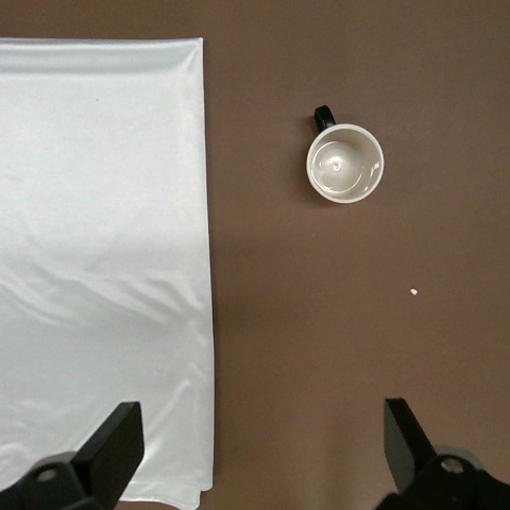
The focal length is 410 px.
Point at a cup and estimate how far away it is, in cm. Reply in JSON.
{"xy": [344, 164], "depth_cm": 57.8}
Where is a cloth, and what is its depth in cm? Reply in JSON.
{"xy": [80, 273], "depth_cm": 60.6}
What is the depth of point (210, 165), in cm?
58.4
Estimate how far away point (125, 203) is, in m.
0.591
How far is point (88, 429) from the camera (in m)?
0.645
